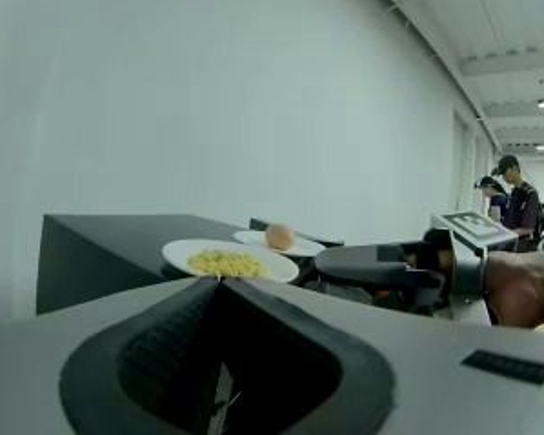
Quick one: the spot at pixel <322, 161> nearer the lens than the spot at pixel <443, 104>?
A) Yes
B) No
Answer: A
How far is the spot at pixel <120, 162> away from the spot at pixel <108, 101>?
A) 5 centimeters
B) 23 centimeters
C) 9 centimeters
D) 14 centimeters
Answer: B
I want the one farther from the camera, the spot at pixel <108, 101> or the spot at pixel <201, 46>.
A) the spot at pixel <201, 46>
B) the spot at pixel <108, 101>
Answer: A
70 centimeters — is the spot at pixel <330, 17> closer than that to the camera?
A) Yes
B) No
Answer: B
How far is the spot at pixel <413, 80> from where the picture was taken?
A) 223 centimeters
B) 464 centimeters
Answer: A
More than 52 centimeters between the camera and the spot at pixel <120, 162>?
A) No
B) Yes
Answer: B
